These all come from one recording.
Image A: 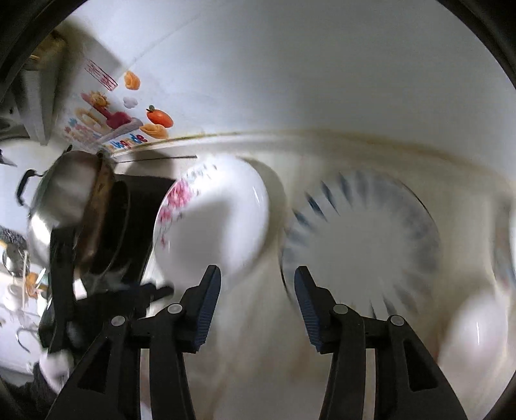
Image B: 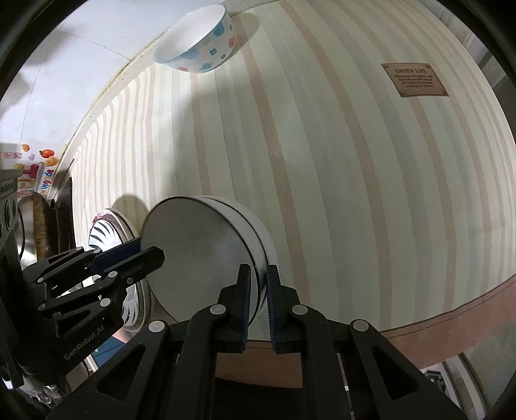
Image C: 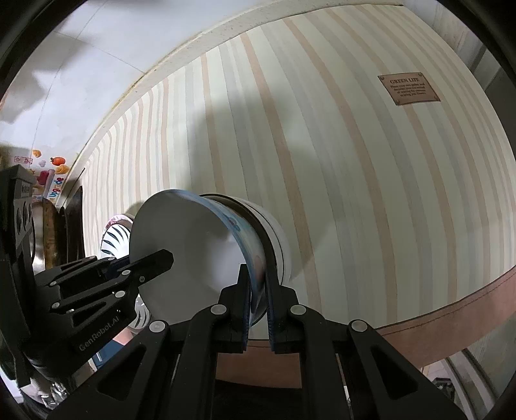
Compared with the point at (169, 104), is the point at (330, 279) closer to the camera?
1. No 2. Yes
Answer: 2
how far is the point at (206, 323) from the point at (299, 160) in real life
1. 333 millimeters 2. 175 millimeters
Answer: 2
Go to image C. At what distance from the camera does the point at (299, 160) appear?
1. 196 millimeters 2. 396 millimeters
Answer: 1
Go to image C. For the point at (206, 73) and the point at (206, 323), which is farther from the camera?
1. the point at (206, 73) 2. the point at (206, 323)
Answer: 1
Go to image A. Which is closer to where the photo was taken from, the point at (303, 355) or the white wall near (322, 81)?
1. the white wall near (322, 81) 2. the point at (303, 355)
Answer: 1
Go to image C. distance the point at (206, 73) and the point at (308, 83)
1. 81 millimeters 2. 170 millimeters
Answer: 2
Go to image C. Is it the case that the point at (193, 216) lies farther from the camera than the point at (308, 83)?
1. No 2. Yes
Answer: 1
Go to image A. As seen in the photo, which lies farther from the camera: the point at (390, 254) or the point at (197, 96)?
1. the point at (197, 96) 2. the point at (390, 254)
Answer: 1
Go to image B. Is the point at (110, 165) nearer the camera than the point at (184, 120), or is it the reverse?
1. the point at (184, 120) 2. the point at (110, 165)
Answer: 1
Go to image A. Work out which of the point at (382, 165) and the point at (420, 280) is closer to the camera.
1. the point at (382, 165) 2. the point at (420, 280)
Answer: 2
